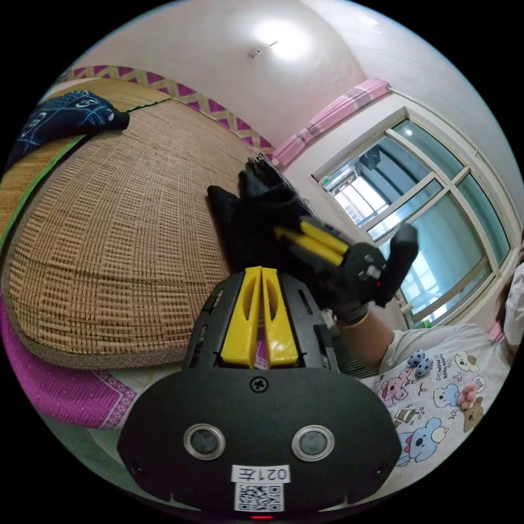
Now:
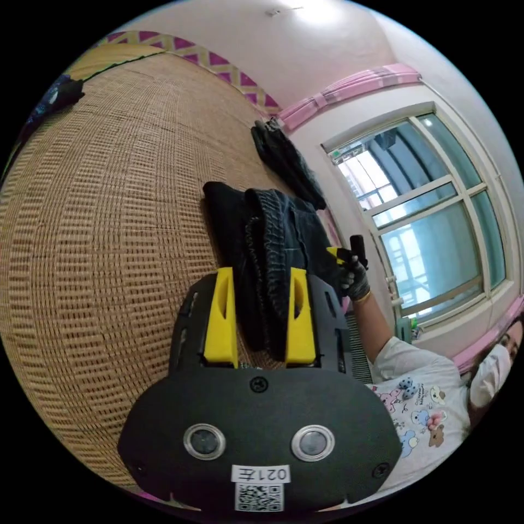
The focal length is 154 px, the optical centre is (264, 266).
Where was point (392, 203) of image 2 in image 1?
[384, 213]
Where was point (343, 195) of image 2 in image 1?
[336, 216]
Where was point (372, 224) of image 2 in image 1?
[368, 238]
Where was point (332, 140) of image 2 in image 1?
[321, 169]
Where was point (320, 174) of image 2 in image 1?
[313, 202]
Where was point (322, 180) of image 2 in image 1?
[316, 206]
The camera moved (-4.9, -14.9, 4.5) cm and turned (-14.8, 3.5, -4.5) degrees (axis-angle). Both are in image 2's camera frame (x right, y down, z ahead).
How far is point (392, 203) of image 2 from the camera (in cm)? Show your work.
Match in image 1: (384, 213)
Lens distortion: too large to triangulate
Depth by eye ≈ 137.8 cm
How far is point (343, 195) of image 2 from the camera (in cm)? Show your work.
Match in image 1: (336, 216)
Lens distortion: too large to triangulate
Depth by eye ≈ 150.1 cm
